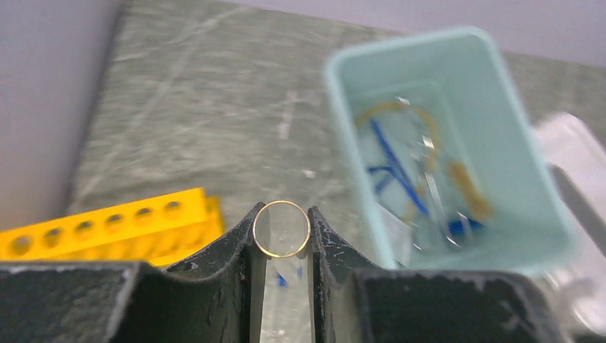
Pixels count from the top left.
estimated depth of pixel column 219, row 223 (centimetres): 42
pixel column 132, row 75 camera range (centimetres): 47
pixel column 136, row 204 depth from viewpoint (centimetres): 34
